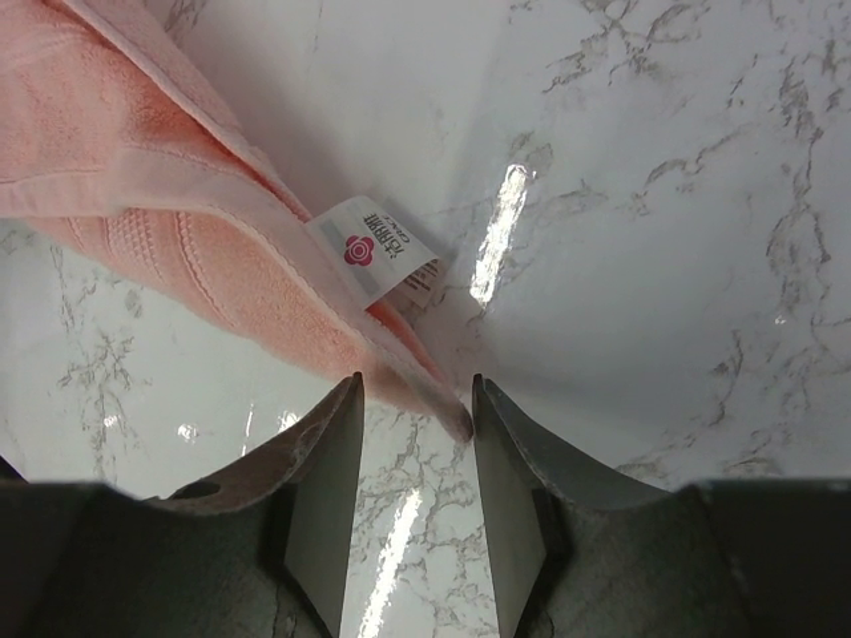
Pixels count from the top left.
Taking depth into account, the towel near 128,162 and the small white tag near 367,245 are 81 millimeters apart.
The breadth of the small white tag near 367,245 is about 23 millimeters.
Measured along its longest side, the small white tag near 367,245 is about 37 millimeters.
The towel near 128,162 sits 158 millimeters from the camera.
